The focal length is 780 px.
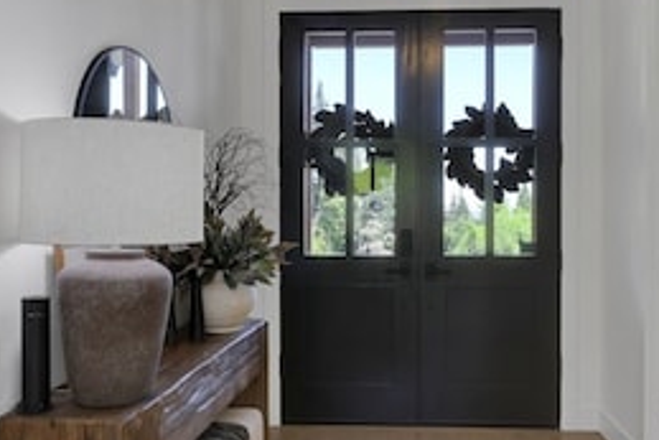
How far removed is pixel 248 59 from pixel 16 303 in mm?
2642

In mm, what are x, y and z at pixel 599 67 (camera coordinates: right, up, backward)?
(1504, 851, -4172)

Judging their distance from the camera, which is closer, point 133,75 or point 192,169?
point 192,169

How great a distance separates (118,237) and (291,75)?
272cm

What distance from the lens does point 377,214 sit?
4339 mm

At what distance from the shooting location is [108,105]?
2.48 metres

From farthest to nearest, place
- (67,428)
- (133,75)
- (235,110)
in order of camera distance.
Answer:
1. (235,110)
2. (133,75)
3. (67,428)

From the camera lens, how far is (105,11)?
252cm

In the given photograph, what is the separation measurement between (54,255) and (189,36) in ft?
5.07

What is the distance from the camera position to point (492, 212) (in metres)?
4.28

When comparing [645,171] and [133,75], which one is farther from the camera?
[645,171]

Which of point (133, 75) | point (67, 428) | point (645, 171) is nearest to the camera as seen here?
point (67, 428)

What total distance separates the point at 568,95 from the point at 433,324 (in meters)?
1.49

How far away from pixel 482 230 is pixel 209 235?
1.83 meters

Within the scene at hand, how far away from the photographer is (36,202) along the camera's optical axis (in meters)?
1.85

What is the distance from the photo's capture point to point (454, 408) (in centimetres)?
434

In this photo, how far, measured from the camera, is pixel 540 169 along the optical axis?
14.0ft

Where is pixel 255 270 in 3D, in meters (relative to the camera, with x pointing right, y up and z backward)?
(-0.28, -0.19, -3.04)

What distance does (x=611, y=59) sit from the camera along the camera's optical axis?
156 inches

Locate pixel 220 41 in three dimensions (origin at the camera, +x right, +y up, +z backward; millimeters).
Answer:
(-544, 909, -3950)

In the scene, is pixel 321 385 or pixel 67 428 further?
pixel 321 385

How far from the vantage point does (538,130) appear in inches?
167

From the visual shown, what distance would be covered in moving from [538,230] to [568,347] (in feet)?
2.21
